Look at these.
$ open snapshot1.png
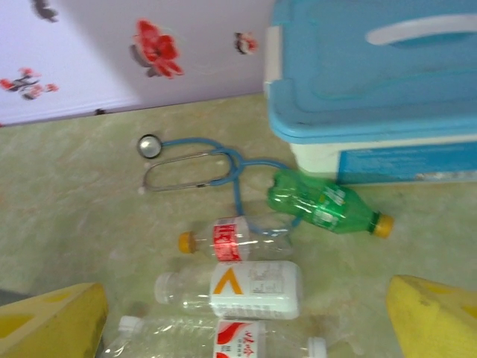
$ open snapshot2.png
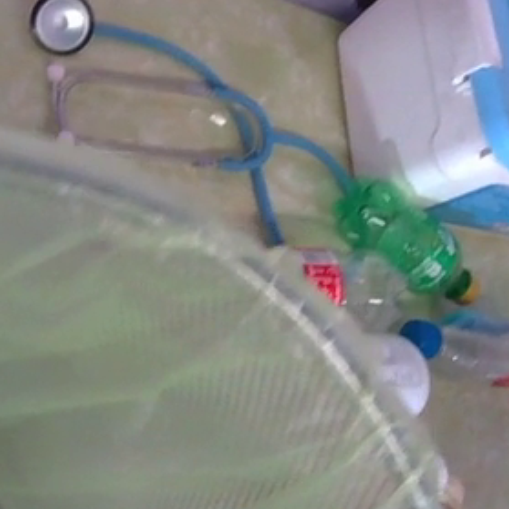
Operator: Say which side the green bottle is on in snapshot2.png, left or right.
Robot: right
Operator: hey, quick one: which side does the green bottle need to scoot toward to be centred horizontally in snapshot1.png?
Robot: left
